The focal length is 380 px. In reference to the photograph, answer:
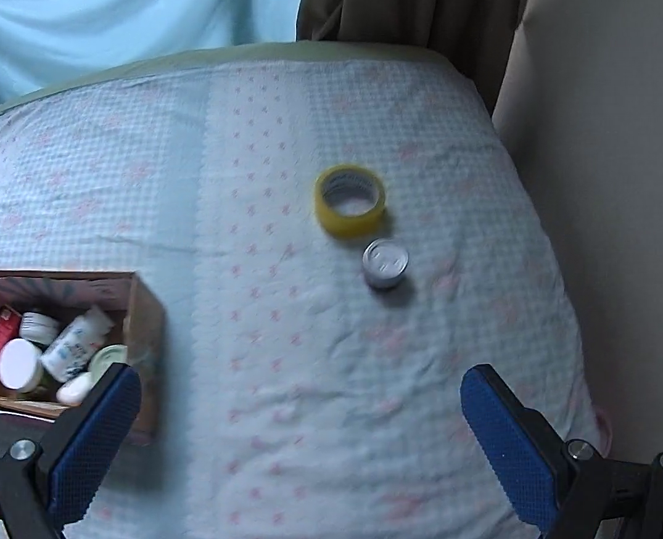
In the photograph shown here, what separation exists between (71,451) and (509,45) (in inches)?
36.31

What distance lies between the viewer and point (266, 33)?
861 mm

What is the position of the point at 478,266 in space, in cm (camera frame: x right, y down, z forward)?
(19.4, -0.3, 47.2)

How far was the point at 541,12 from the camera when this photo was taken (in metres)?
0.55

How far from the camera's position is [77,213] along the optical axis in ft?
1.60

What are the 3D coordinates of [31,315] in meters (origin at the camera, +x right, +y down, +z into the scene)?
(-0.375, 0.061, 0.364)

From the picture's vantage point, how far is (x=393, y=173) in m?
0.54

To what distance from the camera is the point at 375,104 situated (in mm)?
599

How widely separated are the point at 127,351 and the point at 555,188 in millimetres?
767

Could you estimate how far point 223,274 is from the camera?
0.46m

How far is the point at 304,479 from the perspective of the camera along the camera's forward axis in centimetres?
35.3

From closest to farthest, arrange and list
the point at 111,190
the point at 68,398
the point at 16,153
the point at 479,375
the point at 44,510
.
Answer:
1. the point at 44,510
2. the point at 479,375
3. the point at 68,398
4. the point at 111,190
5. the point at 16,153

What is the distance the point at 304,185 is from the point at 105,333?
33.0 cm

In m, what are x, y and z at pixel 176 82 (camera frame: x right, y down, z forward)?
(-0.290, -0.359, 0.617)

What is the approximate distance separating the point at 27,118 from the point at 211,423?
763 mm

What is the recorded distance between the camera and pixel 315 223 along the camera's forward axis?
19.54 inches

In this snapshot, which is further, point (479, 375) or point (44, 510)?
point (479, 375)

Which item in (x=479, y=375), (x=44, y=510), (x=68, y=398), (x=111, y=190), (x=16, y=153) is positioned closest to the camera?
(x=44, y=510)

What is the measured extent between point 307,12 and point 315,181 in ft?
1.51

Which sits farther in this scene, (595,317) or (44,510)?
(595,317)

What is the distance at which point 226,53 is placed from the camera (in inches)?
26.11

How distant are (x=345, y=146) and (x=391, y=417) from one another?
38.8 centimetres

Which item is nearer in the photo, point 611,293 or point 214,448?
point 214,448
